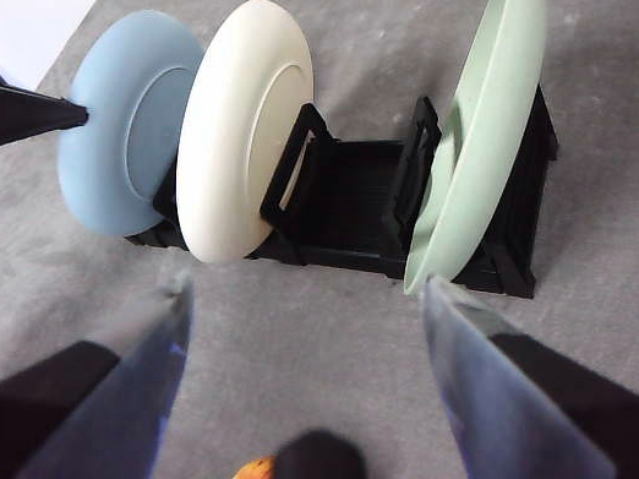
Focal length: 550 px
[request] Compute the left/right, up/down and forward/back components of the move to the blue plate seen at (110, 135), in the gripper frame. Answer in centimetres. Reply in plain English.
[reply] The hand-frame displacement from the fingertips to the blue plate seen at (110, 135) is 15.1cm left, 4.6cm down and 29.1cm forward.
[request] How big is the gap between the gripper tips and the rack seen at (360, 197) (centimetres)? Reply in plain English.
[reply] I estimate 32.8cm.
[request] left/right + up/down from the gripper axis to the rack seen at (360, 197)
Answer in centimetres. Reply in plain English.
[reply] To center the rack seen at (360, 197) on the tool axis, the gripper moves 4.3cm right and 10.5cm down.
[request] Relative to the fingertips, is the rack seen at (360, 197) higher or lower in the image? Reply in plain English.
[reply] The rack seen at (360, 197) is higher in the image.
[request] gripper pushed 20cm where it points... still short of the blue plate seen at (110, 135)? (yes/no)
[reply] Yes
